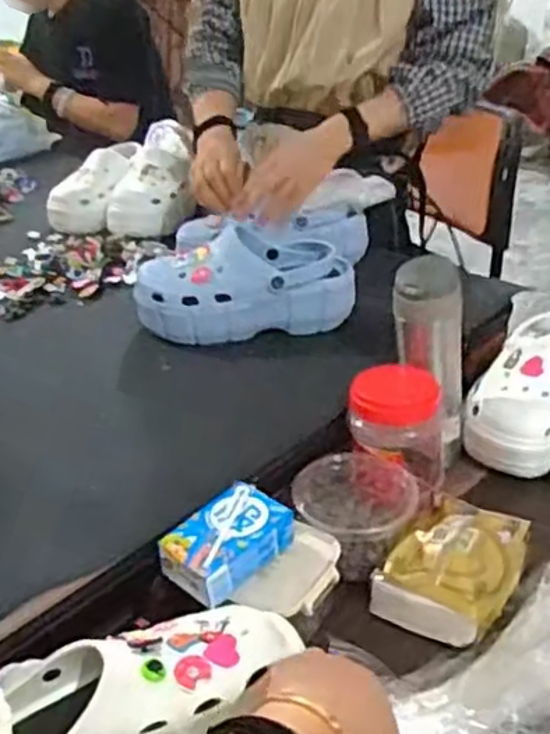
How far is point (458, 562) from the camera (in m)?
0.698
